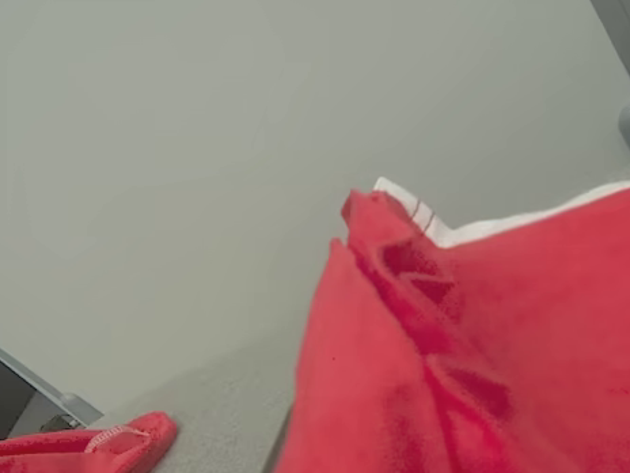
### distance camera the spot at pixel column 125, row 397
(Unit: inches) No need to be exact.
approx. 42 inches

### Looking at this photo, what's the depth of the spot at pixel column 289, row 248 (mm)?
approx. 787 millimeters

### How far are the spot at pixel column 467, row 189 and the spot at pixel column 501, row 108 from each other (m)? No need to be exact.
approx. 0.09 meters

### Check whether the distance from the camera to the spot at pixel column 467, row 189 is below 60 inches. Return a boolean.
true

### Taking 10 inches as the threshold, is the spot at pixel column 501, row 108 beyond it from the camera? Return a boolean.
true

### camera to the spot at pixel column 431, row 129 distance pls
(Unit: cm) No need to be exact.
approx. 65 centimeters

